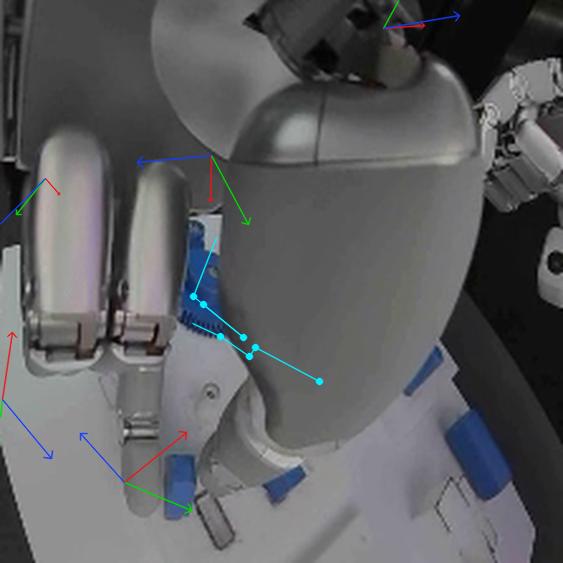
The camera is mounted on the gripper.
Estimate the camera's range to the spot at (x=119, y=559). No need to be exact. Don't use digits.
Eleven centimetres

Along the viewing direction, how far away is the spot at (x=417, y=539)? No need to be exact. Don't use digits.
Nineteen centimetres

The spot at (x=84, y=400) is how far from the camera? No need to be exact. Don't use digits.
Fourteen centimetres

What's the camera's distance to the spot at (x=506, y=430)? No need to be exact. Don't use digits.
Thirty-eight centimetres

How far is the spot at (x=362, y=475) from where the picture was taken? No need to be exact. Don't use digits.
Twenty centimetres

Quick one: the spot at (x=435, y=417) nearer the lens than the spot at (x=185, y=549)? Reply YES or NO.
NO

